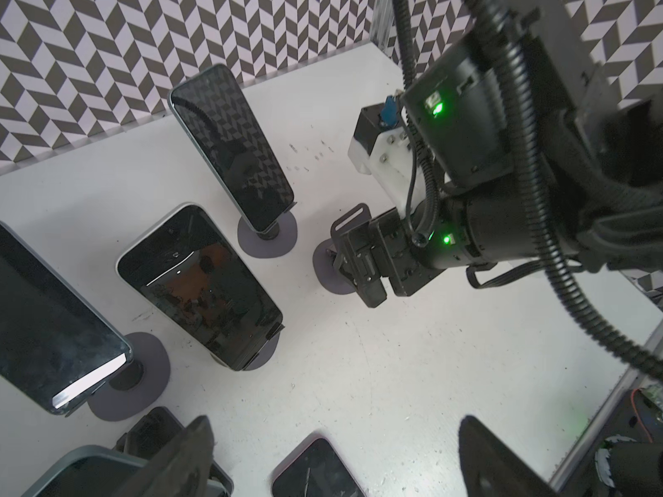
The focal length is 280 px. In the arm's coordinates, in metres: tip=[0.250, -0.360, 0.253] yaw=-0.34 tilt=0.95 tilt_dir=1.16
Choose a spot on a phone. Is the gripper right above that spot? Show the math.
Phone: pixel (209, 107)
Going straight down, the gripper lands at: (306, 429)
Gap right in the image ~ -0.105 m
Gap up in the image ~ 0.254 m
Image right, in the arm's axes = (cos(yaw), sin(yaw)) = (cos(-0.34), sin(-0.34)) = (0.943, -0.333)
Image up, in the arm's axes = (-sin(yaw), cos(yaw)) = (0.333, 0.943)
Move = gap right * image right + gap up * image up = -0.105 * (0.943, -0.333) + 0.254 * (0.333, 0.943) = (-0.014, 0.274) m
Goal = tip + move = (0.250, -0.360) + (-0.014, 0.274) = (0.236, -0.086) m
Length of the move = sqrt((-0.014)**2 + 0.274**2) = 0.274 m
Lined up (within 0.02 m)? 0.274 >= 0.02, so no
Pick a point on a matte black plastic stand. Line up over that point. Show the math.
Matte black plastic stand: pixel (132, 390)
Going straight down, the gripper lands at: (306, 429)
Gap right in the image ~ -0.189 m
Gap up in the image ~ 0.035 m
Image right, in the arm's axes = (cos(yaw), sin(yaw)) = (cos(-0.34), sin(-0.34)) = (0.943, -0.333)
Image up, in the arm's axes = (-sin(yaw), cos(yaw)) = (0.333, 0.943)
Move = gap right * image right + gap up * image up = -0.189 * (0.943, -0.333) + 0.035 * (0.333, 0.943) = (-0.167, 0.096) m
Goal = tip + move = (0.250, -0.360) + (-0.167, 0.096) = (0.083, -0.264) m
Length of the move = sqrt((-0.167)**2 + 0.096**2) = 0.193 m
Already lined up (within 0.02 m)? 0.193 >= 0.02, so no
